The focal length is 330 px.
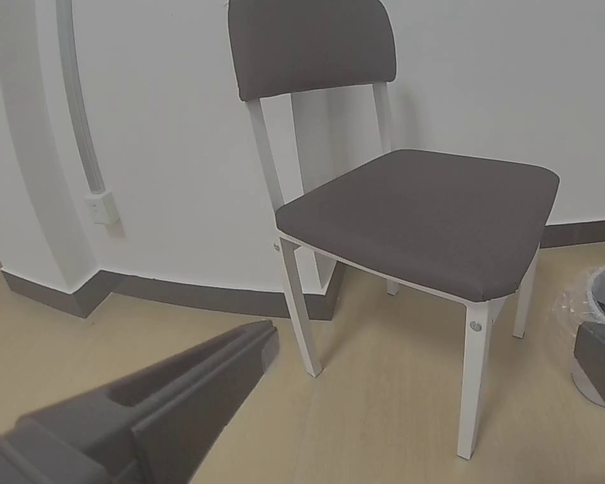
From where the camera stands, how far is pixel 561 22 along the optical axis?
0.55 meters

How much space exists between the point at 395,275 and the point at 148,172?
0.73 meters

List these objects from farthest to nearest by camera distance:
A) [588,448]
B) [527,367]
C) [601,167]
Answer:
[601,167], [527,367], [588,448]

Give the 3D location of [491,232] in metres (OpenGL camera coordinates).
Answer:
(0.225, 0.004, -0.355)

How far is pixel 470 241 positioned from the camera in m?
0.35

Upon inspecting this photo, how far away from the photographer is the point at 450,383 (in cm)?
65.8

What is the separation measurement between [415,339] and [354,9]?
0.76m

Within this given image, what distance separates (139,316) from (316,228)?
833 millimetres

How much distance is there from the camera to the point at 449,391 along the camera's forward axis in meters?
0.64

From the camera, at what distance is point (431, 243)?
1.208ft

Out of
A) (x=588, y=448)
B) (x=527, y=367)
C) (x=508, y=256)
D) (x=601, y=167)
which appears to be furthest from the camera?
(x=601, y=167)

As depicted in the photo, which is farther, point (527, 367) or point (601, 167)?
point (601, 167)

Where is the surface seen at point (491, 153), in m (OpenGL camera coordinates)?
(0.534, 0.246, -0.813)

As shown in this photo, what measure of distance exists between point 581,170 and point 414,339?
723 millimetres

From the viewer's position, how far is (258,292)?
0.93 meters

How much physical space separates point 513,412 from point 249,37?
80.8cm

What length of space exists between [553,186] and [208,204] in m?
0.76

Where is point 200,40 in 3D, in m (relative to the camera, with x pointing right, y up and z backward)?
(-0.239, 0.398, -0.628)

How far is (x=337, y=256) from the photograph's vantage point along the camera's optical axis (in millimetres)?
447

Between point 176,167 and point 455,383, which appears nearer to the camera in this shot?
point 455,383

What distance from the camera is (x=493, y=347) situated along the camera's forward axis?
695 mm

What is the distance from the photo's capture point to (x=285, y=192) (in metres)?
0.75
